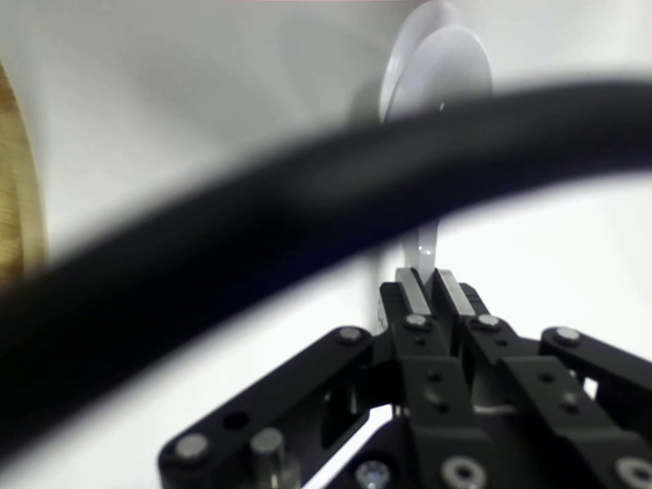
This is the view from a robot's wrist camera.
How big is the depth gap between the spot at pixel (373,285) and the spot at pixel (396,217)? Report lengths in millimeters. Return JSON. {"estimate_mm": 26}
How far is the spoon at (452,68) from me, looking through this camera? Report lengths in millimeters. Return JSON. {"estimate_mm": 166}
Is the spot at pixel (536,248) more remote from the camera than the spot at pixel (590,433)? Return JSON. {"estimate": true}
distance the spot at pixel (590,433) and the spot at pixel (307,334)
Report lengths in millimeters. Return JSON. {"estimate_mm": 126}
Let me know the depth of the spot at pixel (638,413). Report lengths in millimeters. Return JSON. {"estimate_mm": 101}
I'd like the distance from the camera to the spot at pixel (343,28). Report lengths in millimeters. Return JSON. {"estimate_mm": 165}
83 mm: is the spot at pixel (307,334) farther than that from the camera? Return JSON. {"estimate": true}
